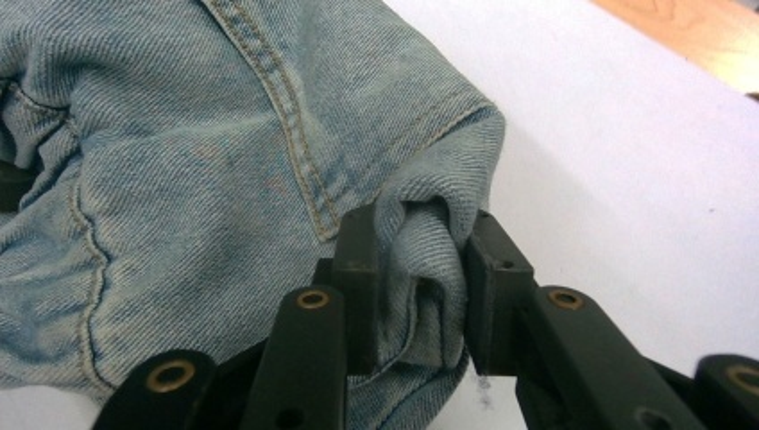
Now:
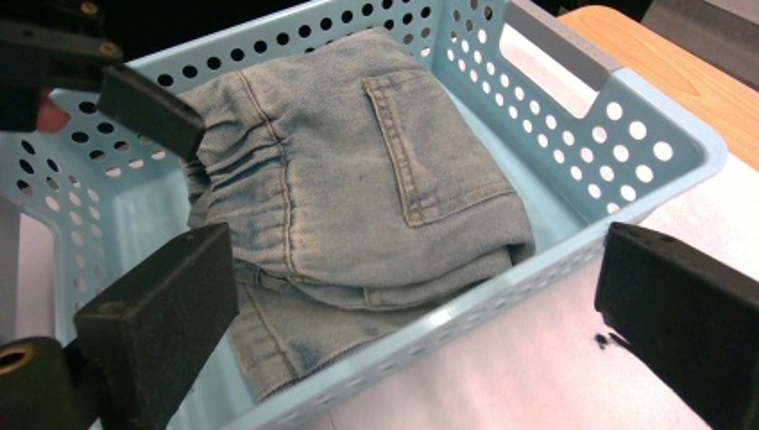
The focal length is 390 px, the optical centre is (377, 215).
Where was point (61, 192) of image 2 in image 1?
out of view
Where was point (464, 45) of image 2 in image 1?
out of view
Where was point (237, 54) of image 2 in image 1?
out of view
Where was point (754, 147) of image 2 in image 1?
out of view
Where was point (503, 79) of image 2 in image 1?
out of view
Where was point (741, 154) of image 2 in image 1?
out of view
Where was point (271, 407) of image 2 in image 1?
out of view
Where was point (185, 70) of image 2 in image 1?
out of view
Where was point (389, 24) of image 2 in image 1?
out of view
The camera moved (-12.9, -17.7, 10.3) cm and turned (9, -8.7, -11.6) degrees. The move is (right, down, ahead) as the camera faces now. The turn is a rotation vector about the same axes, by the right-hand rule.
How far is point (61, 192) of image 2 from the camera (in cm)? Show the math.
Match in image 1: out of view, so can't triangulate
Estimated depth ≈ 21.3 cm
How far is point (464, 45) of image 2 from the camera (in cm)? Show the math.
Match in image 1: out of view, so can't triangulate
Estimated depth ≈ 27.5 cm
